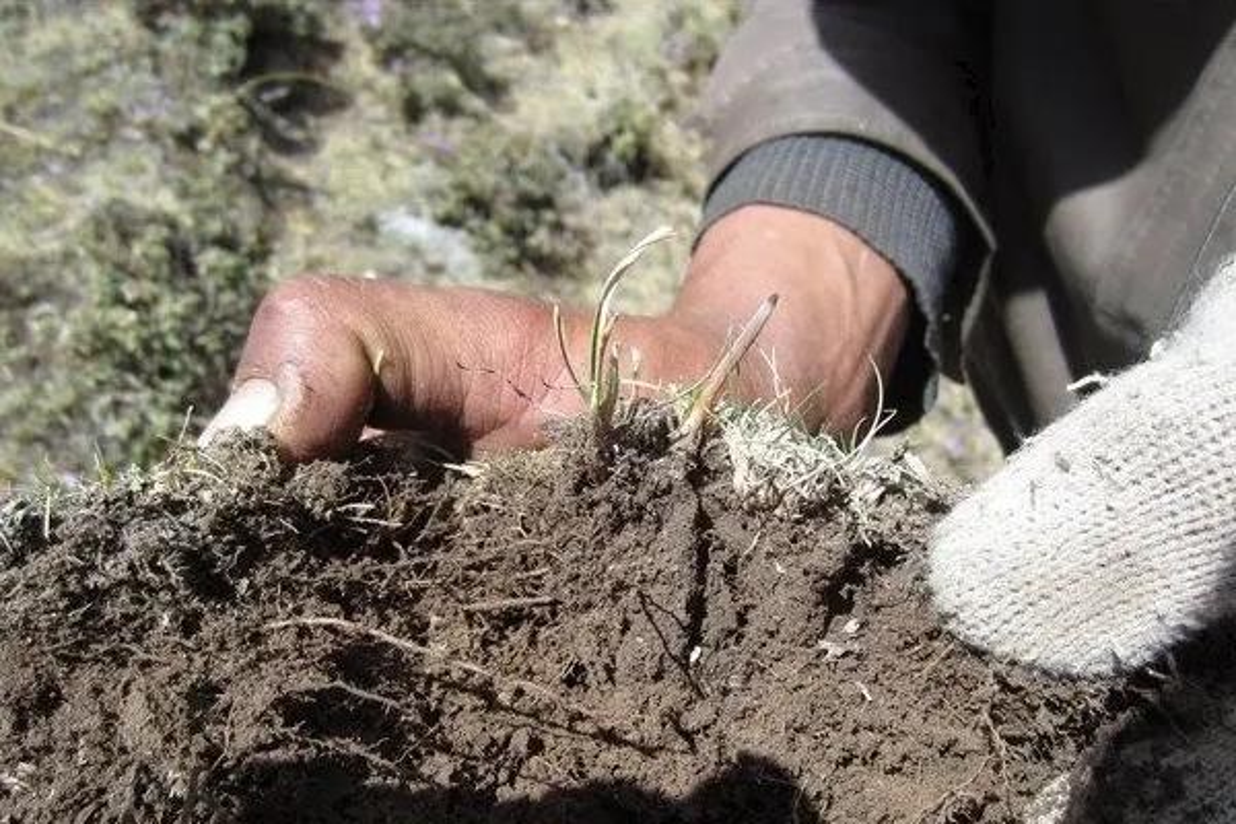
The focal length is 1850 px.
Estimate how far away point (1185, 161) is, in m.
0.416
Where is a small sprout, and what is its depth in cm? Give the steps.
Position in the image: (602, 342)
Edges: (596, 429), (654, 231)
Span in pixels = √((654 - 596)² + (429 - 231)²) = 206 px
Actual span ≈ 3.9 cm
Distance = focal length · actual span / span in pixels = 1850 · 3.9 / 206 = 35.0 cm
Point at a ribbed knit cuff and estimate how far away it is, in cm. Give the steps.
Position in the image: (872, 217)
Edges: (779, 139), (944, 310)
Span in pixels = √((944 - 779)² + (310 - 139)²) = 238 px
Actual span ≈ 6.3 cm
Distance = focal length · actual span / span in pixels = 1850 · 6.3 / 238 = 49.0 cm
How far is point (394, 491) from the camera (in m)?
0.369
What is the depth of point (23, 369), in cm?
63.6
